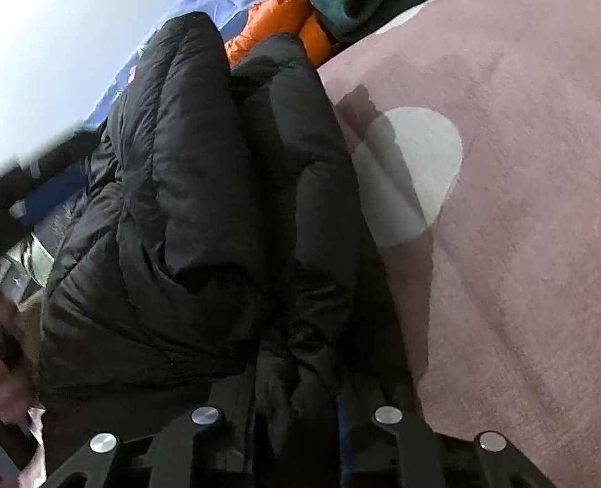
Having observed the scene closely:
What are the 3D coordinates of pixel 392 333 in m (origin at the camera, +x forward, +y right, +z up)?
(0.113, 0.032, -0.031)

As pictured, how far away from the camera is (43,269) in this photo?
142.7 centimetres

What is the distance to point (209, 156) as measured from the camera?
0.396ft

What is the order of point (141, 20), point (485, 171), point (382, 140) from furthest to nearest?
point (141, 20)
point (382, 140)
point (485, 171)

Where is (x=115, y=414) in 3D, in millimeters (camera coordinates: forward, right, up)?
(118, -80, -72)

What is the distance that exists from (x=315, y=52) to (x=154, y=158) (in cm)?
28.7

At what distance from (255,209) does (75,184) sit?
15.7 cm

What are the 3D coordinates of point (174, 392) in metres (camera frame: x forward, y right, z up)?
(0.118, -0.049, -0.057)

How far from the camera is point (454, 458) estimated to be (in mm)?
63

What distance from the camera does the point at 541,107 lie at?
100mm

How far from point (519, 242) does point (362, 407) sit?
67 millimetres

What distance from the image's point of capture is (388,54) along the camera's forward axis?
21.1 centimetres

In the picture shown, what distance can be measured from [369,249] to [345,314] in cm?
3.1

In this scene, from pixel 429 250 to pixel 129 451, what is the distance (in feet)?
0.38

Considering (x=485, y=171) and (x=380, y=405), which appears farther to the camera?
(x=485, y=171)

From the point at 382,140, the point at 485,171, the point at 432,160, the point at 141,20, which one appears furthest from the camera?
the point at 141,20

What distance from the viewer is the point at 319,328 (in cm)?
10.2

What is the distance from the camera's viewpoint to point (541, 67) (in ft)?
0.35

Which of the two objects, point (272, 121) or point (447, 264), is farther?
point (272, 121)

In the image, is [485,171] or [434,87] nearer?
[485,171]

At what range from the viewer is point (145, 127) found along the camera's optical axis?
0.431 feet

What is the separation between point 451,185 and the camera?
11.7cm

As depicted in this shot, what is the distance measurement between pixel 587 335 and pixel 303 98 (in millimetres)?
139
